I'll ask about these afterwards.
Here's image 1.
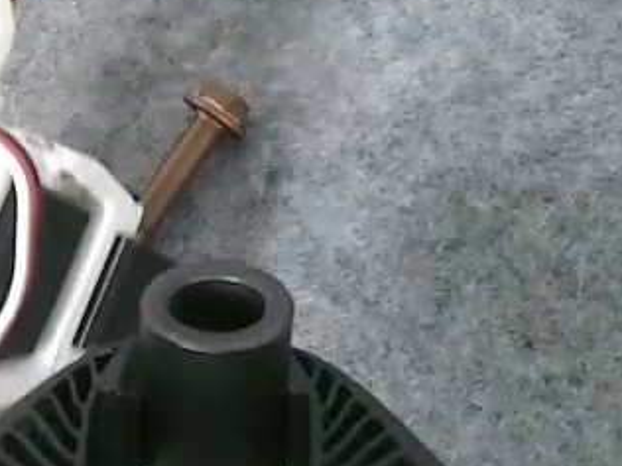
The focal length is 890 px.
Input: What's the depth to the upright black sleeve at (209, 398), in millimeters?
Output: 114 mm
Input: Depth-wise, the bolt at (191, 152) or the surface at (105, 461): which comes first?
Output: the surface at (105, 461)
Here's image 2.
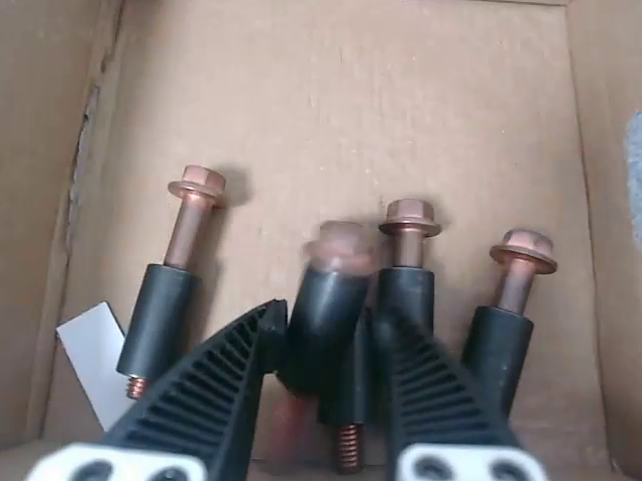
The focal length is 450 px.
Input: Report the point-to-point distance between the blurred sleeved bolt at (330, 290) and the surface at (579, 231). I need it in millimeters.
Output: 104 mm
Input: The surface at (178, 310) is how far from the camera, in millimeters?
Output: 141 mm
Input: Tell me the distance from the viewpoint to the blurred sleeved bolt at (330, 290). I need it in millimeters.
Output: 113 mm
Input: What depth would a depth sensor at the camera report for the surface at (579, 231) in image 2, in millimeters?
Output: 162 mm
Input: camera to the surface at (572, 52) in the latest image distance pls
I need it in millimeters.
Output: 176 mm
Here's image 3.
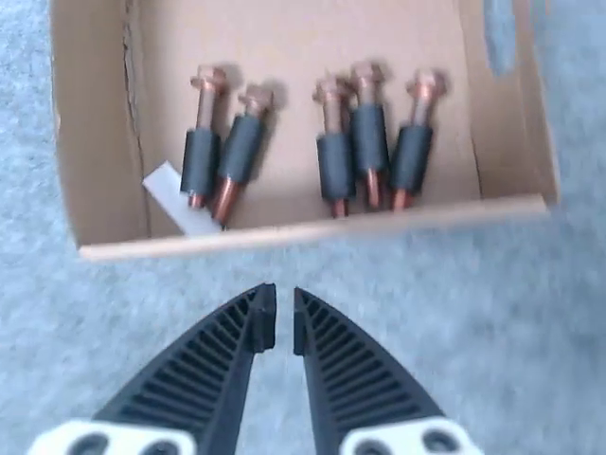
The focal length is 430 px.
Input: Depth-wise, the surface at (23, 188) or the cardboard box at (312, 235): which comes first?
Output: the cardboard box at (312, 235)
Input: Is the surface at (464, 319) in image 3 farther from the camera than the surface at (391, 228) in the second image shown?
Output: yes
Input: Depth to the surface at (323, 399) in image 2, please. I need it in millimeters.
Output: 126 mm
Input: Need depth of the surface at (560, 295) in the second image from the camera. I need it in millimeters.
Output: 157 mm
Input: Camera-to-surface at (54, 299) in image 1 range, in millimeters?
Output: 167 mm
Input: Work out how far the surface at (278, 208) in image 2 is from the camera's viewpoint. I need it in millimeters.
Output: 164 mm
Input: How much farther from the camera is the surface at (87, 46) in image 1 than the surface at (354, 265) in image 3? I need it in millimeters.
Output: 55 mm
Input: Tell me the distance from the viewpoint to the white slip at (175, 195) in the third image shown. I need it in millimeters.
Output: 236 mm
